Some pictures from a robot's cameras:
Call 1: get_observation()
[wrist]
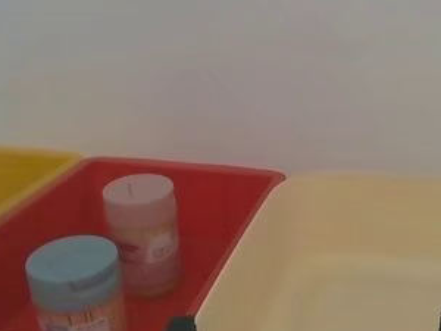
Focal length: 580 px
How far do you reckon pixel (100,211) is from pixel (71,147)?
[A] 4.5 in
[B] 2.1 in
A
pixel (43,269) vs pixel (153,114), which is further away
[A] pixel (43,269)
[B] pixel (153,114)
B
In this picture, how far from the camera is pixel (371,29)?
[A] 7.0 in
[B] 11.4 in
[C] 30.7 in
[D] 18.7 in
D
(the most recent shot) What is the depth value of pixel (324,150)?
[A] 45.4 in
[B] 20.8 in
B
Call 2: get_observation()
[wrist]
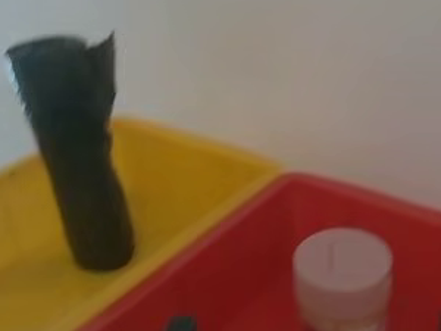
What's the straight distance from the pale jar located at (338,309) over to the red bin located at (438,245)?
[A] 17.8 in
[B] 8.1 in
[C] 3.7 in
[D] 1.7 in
C
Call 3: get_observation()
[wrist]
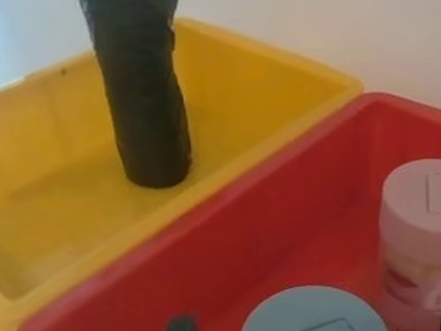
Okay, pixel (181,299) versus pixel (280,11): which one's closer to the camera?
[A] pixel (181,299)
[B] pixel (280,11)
A
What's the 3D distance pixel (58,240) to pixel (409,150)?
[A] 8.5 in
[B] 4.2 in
A
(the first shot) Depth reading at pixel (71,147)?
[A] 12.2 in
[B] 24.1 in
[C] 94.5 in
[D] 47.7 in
B
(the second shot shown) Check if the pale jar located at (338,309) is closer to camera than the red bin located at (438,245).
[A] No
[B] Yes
B
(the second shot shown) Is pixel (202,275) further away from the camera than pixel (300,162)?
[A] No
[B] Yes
A
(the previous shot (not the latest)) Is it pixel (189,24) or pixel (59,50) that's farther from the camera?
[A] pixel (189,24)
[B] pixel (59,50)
A
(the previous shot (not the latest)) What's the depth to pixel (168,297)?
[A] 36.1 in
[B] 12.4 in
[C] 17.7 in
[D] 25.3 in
B
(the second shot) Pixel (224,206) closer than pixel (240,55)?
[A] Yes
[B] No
A
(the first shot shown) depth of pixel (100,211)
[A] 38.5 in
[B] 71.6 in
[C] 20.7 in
C
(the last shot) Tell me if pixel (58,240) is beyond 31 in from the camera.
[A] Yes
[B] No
B
